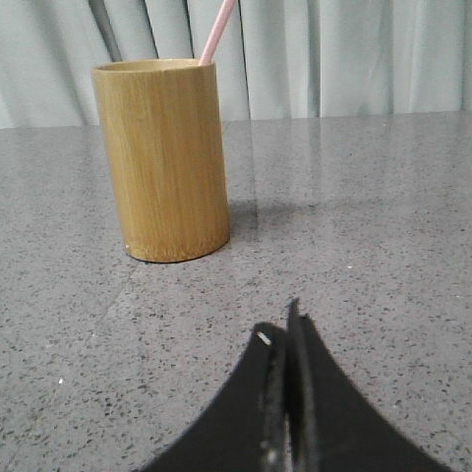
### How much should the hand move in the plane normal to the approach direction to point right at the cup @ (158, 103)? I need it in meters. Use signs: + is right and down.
[-0.076, -0.036]

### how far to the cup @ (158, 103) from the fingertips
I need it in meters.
0.224

